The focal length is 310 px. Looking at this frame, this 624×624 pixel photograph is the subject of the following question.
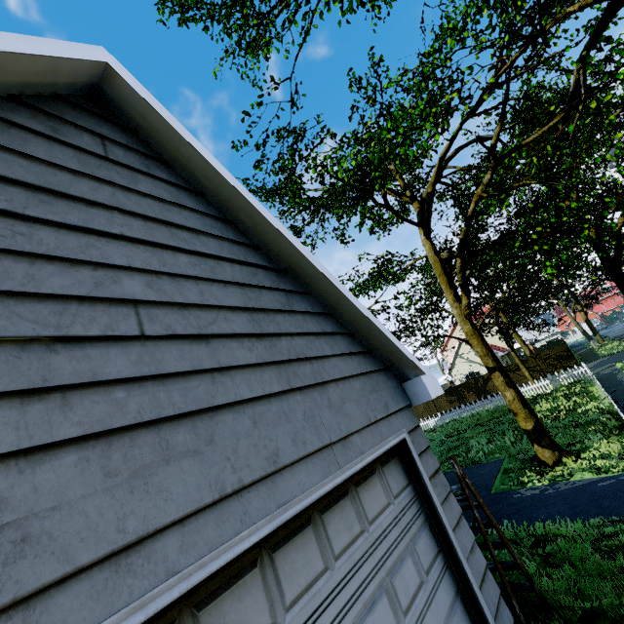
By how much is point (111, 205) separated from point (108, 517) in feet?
6.22

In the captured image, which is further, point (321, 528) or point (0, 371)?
point (321, 528)

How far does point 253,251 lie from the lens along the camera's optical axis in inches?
124

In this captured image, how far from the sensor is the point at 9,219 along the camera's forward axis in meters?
1.67

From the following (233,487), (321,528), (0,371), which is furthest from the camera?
(321,528)

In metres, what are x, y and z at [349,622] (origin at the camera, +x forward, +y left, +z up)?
(2.02, -0.24, -2.01)

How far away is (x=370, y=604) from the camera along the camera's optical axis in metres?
2.20

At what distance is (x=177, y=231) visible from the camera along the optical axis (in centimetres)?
252

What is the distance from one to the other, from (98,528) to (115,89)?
3.10 metres

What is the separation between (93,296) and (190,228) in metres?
1.09

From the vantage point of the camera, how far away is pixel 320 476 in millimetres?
2273

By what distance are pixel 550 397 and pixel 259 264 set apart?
21.6m

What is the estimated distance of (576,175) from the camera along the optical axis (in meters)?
6.86

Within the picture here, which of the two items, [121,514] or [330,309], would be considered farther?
[330,309]

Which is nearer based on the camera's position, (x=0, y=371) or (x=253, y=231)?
(x=0, y=371)

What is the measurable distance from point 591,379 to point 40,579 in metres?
26.5

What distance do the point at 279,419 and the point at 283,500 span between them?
0.52 m

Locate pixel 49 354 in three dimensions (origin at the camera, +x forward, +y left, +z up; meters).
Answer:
(1.49, 1.26, -0.20)

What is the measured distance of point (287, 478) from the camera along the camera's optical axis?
2072 mm

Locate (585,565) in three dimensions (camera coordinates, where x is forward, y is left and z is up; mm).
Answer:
(4836, -4239, -3922)

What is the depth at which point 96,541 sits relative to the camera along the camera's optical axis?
1269mm

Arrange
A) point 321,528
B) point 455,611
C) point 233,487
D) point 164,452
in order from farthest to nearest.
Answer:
1. point 455,611
2. point 321,528
3. point 233,487
4. point 164,452

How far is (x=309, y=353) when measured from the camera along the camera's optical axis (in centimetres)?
294
